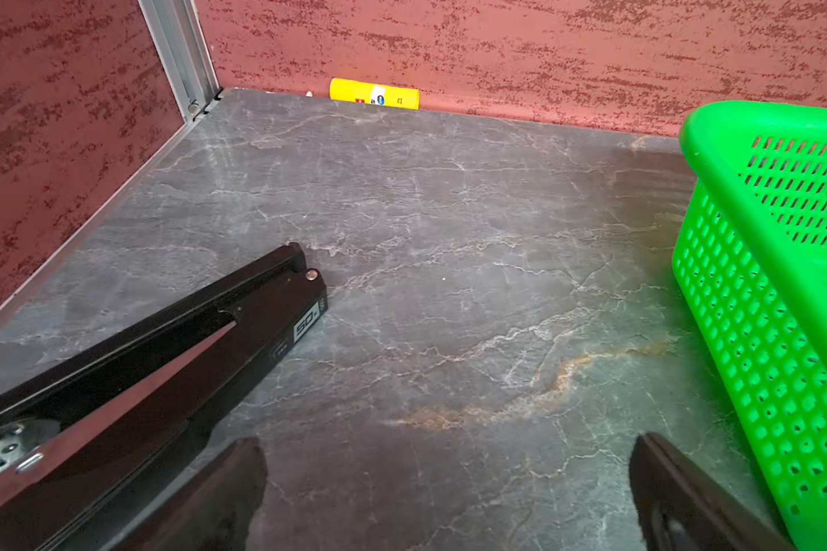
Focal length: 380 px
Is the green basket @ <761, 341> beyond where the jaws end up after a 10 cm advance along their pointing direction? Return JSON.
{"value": false}
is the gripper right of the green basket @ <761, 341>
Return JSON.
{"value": false}
